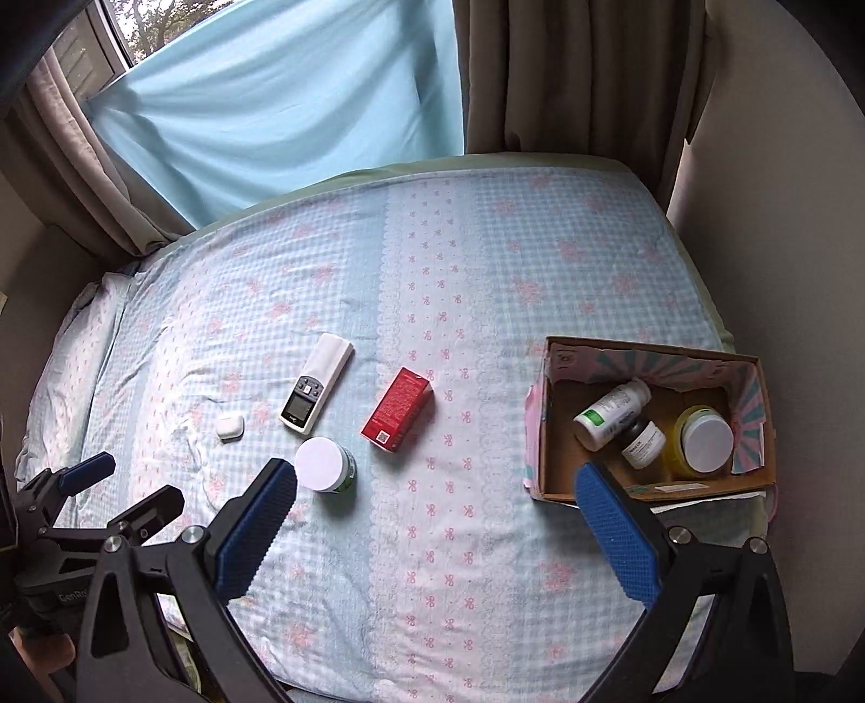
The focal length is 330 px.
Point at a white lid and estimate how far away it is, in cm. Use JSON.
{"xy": [707, 438], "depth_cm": 28.3}
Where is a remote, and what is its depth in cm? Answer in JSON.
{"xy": [331, 352], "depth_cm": 48.6}
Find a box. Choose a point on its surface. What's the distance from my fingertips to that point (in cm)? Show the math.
Where the fingertips would meet: at (434, 462), depth: about 12.9 cm
Box: at (410, 391), depth: about 42.1 cm
Forward = object depth - fingertip depth = 42.1 - 12.9 = 29.2 cm
Right of the fingertips: about -2.9 cm
Down from the fingertips: about -1.0 cm
Total distance = sqrt(forward^2 + right^2 + down^2) = sqrt(29.2^2 + (-2.9)^2 + (-1.0)^2) = 29.4 cm
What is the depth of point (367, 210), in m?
0.63
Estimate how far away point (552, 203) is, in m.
0.56
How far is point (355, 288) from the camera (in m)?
0.55
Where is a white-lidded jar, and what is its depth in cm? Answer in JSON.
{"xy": [325, 467], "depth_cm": 38.4}
